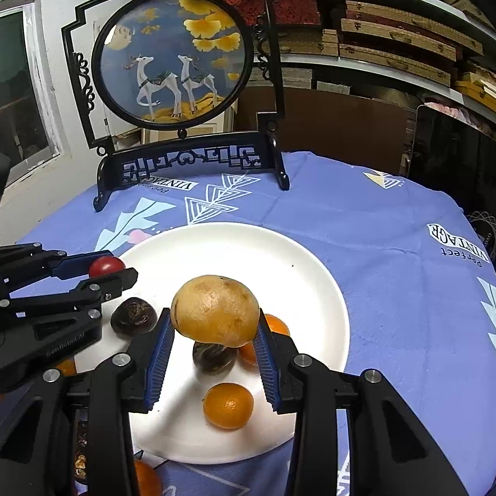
Operator: In terms of the image's left and right, which way does the plate @ (x=293, y=286) go to reach the yellow-brown round fruit @ (x=212, y=309)?
Robot: Left
Operator: Looking at the picture, is the yellow-brown round fruit @ (x=212, y=309) down or up from the orange @ (x=228, y=403)? Just say which.
Robot: Up
Operator: depth check: moving the yellow-brown round fruit @ (x=212, y=309) to the plate @ (x=293, y=286), does it go closer to the camera or farther from it?
Robot: Farther
Operator: Does the width of the yellow-brown round fruit @ (x=212, y=309) exceed 55 mm?
Robot: No
Operator: In camera depth, does carrying the orange @ (x=228, y=403) to the yellow-brown round fruit @ (x=212, y=309) take it farther from the lens or closer to the lens?
Robot: Closer
Operator: In the image, should the plate @ (x=293, y=286) move up or down to reach the orange @ (x=228, y=403)?
Robot: Down
